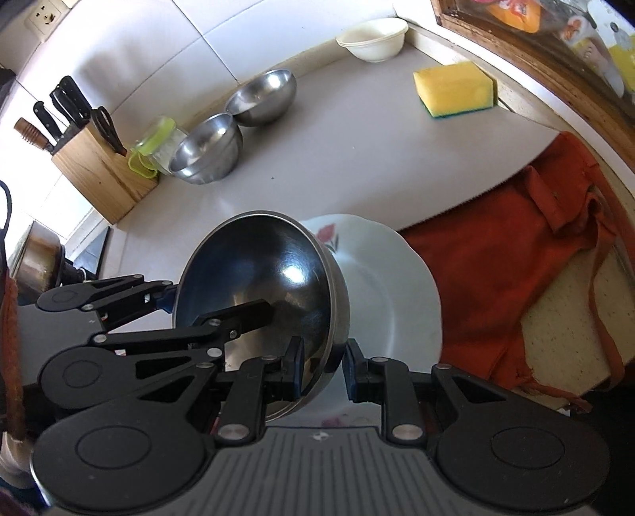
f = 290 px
Prompt: Guess how far the yellow sponge at (455, 93) is from the lens. Give it in centimeters. Answer in JSON.
Response: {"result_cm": 24.4}

Prompt: the spot at pixel (463, 71) or the spot at pixel (300, 243) nearer to camera
Answer in JSON.
Response: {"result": "spot at pixel (300, 243)"}

Prompt: Which is closer to the camera if you compare the spot at pixel (77, 395) and the orange cloth at (516, 278)? Answer in JSON.
Response: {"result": "spot at pixel (77, 395)"}

Prompt: Is the spot at pixel (121, 192) farther from the camera than the spot at pixel (520, 305), or is it the other way around? Answer in JSON.
Response: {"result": "spot at pixel (121, 192)"}

Prompt: How far away does the spot at pixel (418, 87) sit from the point where this was shot? Give it in centimeters. Answer in JSON.
Response: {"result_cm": 27.5}

Prompt: Range to the spot at pixel (106, 131)? Give it in centimeters. Answer in JSON.
Response: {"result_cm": 39.2}

Prompt: How far off is the yellow sponge at (455, 93) from the spot at pixel (520, 305)? Give it in centimeters. Answer in JSON.
Response: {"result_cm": 22.5}

